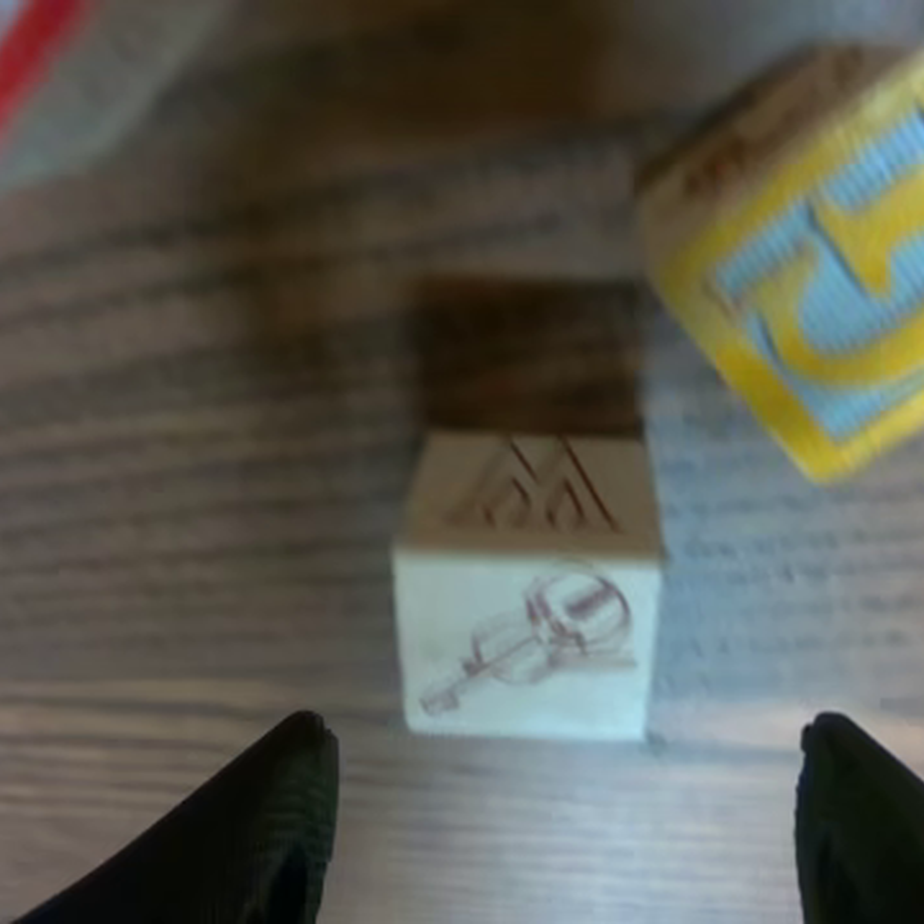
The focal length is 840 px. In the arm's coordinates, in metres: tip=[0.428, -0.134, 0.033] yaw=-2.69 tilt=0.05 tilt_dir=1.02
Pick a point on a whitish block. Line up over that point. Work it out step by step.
Whitish block: pixel (527, 555)
Spot straight below the gripper: (549, 709)
Offset right in the image ≈ -0.003 m
Offset up in the image ≈ 0.022 m
Image right, in the arm's axes = (cos(yaw), sin(yaw)) = (cos(-2.69), sin(-2.69)) = (-0.900, -0.436)
Image up, in the arm's axes = (-sin(yaw), cos(yaw)) = (0.436, -0.900)
Move = offset right · image right + offset up · image up = -0.003 · (-0.900, -0.436) + 0.022 · (0.436, -0.900) = (0.012, -0.018) m
Goal = tip + move = (0.428, -0.134) + (0.012, -0.018) = (0.440, -0.152) m
Length of the move = √(0.012² + (-0.018)²) = 0.022 m
Lined up already (within 0.02 m)? 0.022 ≥ 0.02, so no
